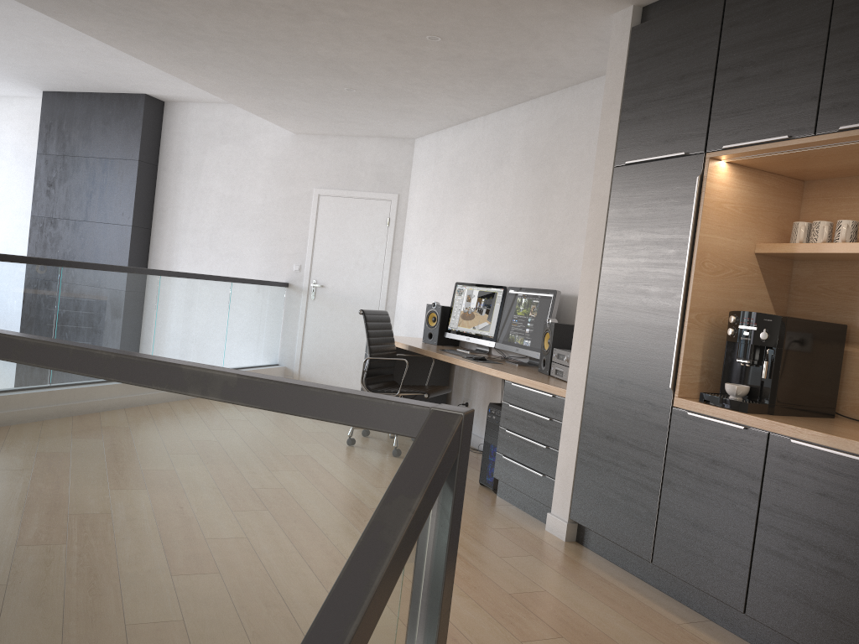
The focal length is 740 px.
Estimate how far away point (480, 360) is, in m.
5.10
